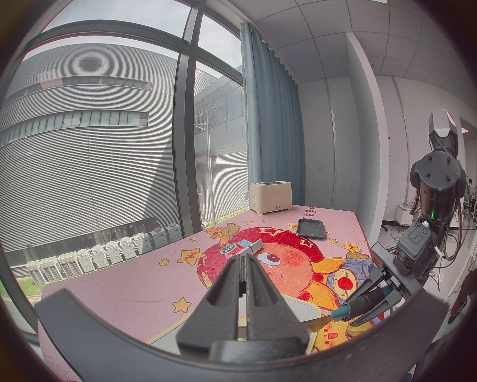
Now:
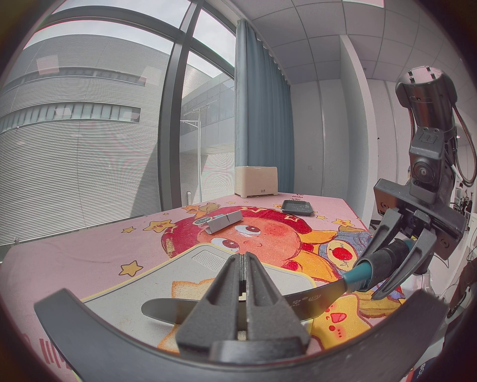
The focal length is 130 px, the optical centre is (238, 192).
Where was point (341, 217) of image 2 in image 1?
[350, 240]
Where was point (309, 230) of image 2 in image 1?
[321, 258]
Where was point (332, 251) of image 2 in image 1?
[337, 281]
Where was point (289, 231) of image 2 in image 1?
[304, 259]
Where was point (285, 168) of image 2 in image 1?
[296, 171]
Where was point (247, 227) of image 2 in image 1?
[268, 256]
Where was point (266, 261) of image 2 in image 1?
[285, 293]
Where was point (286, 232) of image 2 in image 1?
[301, 261]
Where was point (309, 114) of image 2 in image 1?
[319, 113]
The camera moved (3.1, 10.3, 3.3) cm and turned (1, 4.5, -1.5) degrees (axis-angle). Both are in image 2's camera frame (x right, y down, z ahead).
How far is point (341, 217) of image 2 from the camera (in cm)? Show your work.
In image 1: (350, 240)
Lens distortion: too large to triangulate
Depth by eye ≈ 35.0 cm
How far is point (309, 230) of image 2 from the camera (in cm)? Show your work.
In image 1: (321, 258)
Lens distortion: too large to triangulate
Depth by eye ≈ 28.6 cm
